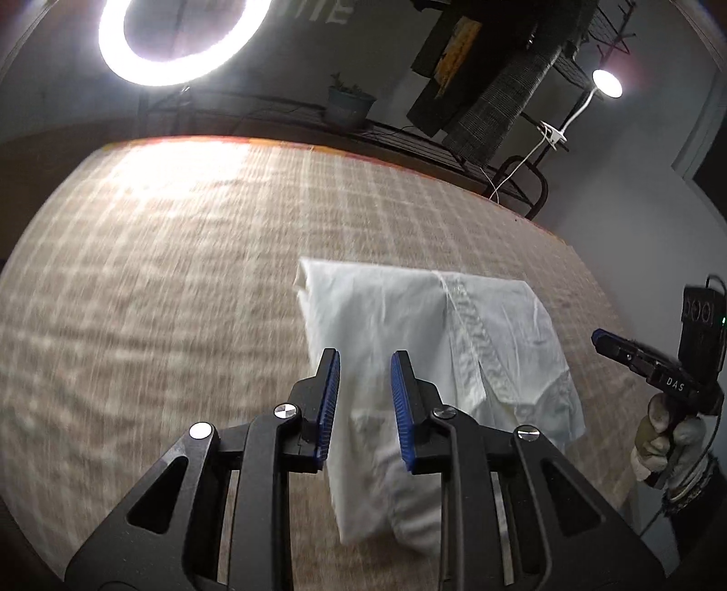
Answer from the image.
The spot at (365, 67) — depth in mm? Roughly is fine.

981

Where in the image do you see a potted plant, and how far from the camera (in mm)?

(352, 105), 705 millimeters

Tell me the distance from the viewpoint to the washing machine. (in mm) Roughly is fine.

Not visible.

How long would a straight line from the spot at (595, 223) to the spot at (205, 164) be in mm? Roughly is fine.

1500

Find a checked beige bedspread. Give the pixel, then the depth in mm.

(181, 296), 211 millimeters

